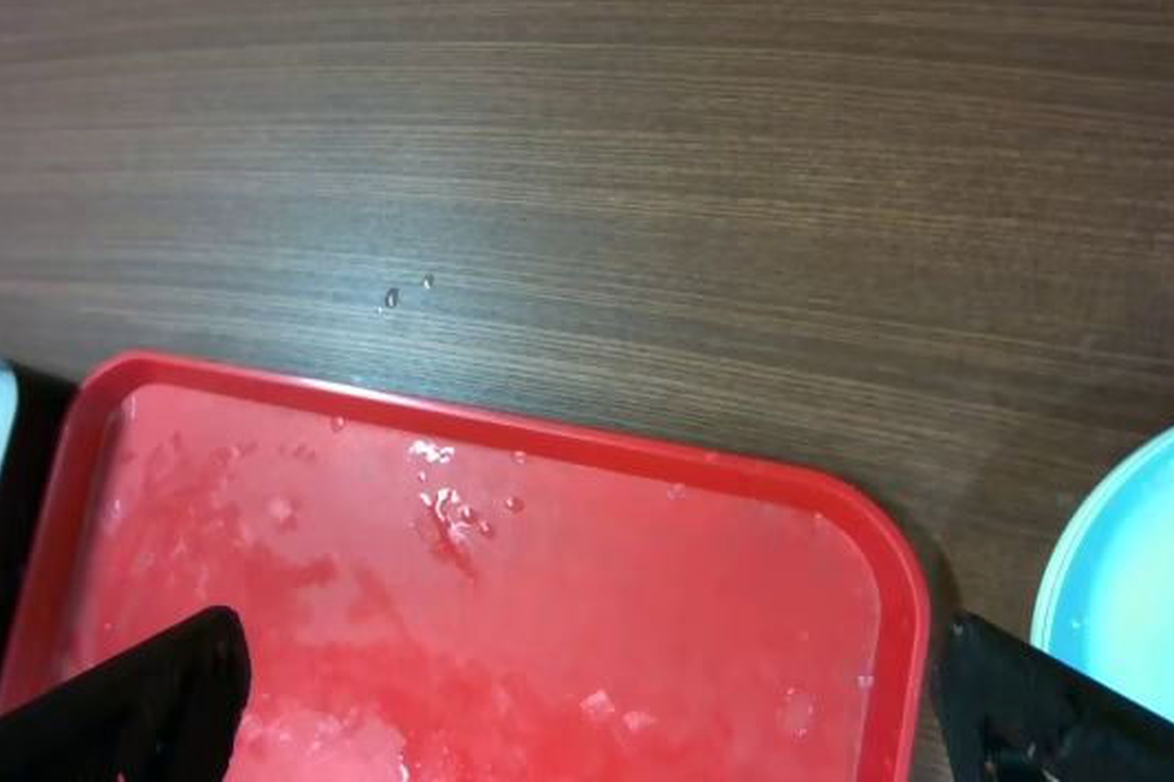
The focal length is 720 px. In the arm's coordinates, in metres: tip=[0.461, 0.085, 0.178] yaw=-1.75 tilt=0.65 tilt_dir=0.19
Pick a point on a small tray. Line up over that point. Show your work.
Small tray: at (549, 602)
Where the gripper would land: (720, 554)
Offset right in the image ≈ -0.068 m
Offset up in the image ≈ -0.021 m
Image right, in the arm's axes = (cos(yaw), sin(yaw)) = (cos(-1.75), sin(-1.75)) = (-0.178, -0.984)
Image up, in the arm's axes = (-sin(yaw), cos(yaw)) = (0.984, -0.178)
Move = offset right * image right + offset up * image up = -0.068 * (-0.178, -0.984) + (-0.021) * (0.984, -0.178) = (-0.009, 0.071) m
New position = tip + move = (0.461, 0.085) + (-0.009, 0.071) = (0.452, 0.156) m
Length of the move = sqrt((-0.009)^2 + 0.071^2) = 0.072 m
Lined up already (within 0.02 m)? 0.072 >= 0.02, so no
